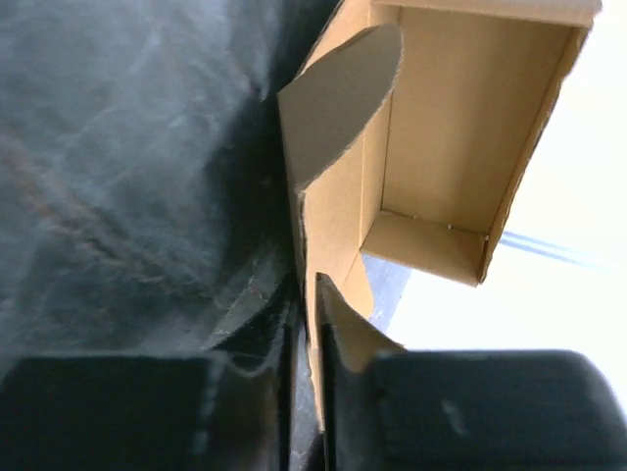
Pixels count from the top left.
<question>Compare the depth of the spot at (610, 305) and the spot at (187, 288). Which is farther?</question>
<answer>the spot at (610, 305)</answer>
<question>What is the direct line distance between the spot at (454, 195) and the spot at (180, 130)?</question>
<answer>0.237 metres</answer>
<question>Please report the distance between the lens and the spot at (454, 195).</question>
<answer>0.287 metres</answer>
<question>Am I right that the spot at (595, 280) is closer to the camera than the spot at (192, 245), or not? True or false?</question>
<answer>false</answer>
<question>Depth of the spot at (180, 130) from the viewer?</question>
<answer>0.096 metres</answer>
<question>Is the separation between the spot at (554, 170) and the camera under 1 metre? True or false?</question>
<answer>true</answer>
